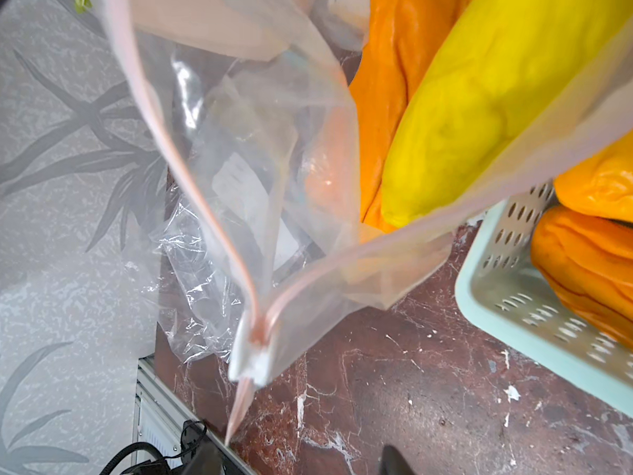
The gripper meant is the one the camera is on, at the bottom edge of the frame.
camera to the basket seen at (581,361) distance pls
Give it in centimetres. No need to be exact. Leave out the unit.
16
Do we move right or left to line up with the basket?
right
